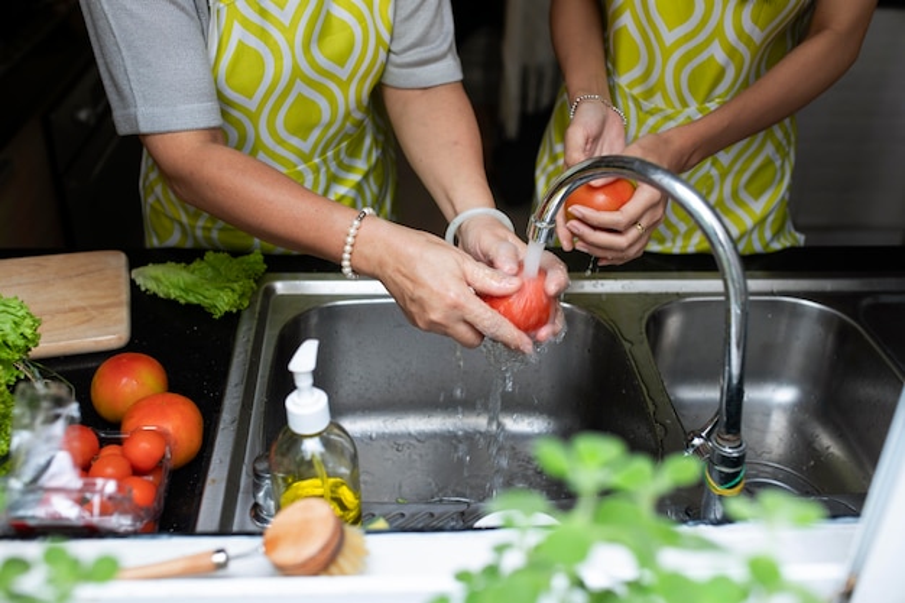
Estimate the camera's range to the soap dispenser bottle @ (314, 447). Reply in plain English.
About 1.22 metres.

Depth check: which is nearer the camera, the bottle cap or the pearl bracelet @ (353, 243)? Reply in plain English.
the bottle cap

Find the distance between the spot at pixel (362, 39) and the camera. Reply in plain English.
Depth: 1.65 metres.

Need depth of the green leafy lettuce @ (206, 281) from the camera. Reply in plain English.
Somewhere near 1.60 metres.

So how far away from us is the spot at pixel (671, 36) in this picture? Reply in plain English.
Estimated at 1.80 metres.

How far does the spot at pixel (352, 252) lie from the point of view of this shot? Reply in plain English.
Roughly 1.43 metres.

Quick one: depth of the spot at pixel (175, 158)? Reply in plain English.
It's about 1.49 metres away.

